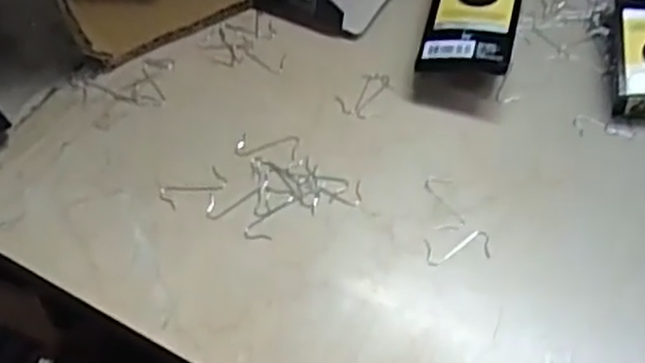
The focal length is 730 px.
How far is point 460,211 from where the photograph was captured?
0.392 metres

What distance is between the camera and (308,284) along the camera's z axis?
0.371 meters

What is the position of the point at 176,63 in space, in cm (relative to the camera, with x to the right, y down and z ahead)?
(-8.7, -7.1, 47.3)

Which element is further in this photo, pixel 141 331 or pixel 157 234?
pixel 157 234

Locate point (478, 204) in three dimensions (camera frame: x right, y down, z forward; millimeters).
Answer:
(86, 13, 394)

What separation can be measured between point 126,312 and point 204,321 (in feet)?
0.126

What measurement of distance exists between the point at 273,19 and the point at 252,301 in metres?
0.205

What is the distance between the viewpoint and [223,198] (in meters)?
0.409

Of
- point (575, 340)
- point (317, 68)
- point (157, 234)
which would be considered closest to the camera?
point (575, 340)

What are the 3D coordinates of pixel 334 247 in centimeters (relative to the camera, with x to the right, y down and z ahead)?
(0.7, 3.5, 38.3)

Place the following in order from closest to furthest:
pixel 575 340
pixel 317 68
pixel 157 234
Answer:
1. pixel 575 340
2. pixel 157 234
3. pixel 317 68

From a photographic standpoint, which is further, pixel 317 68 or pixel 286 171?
pixel 317 68

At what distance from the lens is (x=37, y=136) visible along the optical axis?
447 mm

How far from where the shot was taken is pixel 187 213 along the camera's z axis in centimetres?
40.4

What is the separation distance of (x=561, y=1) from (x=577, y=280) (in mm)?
210

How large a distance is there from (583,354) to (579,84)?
17.9 centimetres

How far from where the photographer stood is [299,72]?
463mm

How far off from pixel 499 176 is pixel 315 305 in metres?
0.128

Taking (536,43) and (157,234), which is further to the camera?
(536,43)

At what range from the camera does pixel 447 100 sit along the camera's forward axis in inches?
17.34

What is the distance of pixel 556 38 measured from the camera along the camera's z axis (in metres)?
0.464

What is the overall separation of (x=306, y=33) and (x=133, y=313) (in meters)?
0.213

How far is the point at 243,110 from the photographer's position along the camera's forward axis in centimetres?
44.5
